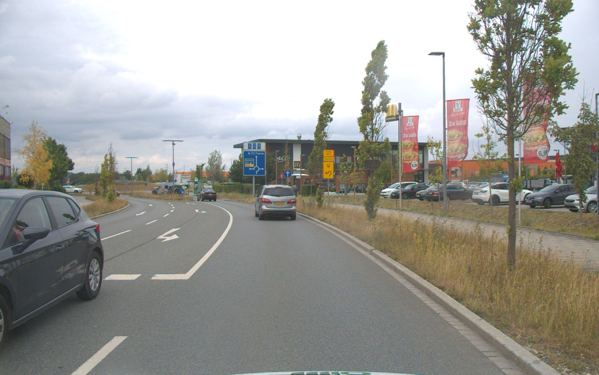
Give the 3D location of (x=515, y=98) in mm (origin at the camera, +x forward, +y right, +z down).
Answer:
(7488, 3141, -1211)

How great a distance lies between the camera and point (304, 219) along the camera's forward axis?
23.7 m

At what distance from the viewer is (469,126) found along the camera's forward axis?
3011 cm

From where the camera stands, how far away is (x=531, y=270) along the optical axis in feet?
25.4

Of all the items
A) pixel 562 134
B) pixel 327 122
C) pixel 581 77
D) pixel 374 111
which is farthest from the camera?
pixel 327 122

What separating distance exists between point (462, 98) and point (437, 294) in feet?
82.5

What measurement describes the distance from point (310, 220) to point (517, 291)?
1685 centimetres

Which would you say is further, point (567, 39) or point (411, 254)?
point (411, 254)

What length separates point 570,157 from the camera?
812 inches

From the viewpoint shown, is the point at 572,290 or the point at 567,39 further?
the point at 567,39

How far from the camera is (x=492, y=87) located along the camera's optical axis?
774cm

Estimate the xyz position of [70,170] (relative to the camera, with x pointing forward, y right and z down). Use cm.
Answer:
(7653, -3545, -203)

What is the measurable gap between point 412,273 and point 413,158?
30.0 m

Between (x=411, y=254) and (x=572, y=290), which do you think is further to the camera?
(x=411, y=254)

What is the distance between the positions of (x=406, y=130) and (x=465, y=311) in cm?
3280

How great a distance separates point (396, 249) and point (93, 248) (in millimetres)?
6389

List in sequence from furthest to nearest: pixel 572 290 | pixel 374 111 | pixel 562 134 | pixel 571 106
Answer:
1. pixel 562 134
2. pixel 374 111
3. pixel 571 106
4. pixel 572 290

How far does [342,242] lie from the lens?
1391 centimetres

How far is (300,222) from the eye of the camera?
873 inches

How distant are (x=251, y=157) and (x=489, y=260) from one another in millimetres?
48012

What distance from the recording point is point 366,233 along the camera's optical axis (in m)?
14.1

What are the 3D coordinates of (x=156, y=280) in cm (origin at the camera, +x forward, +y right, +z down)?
(807, -237, 147)

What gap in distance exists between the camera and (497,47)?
28.1 ft
